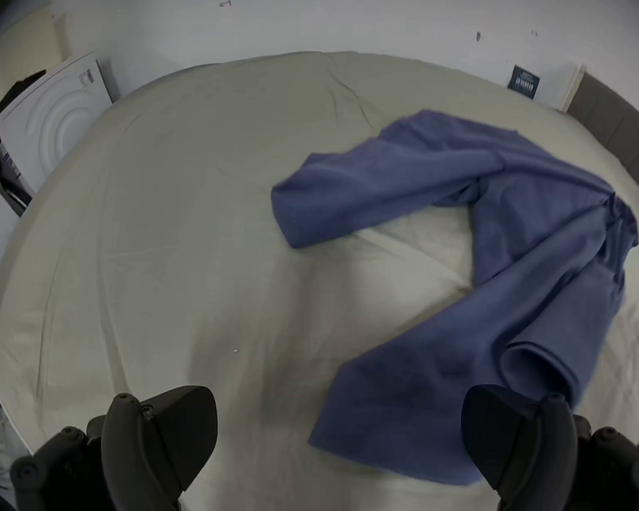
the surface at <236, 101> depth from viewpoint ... 32.8 centimeters.
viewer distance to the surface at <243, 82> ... 40.0 centimeters.
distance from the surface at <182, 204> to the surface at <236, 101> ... 24.6 centimeters.
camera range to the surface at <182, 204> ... 19.5 centimeters.
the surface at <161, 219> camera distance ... 18.8 centimeters.
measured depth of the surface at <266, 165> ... 21.5 centimeters.
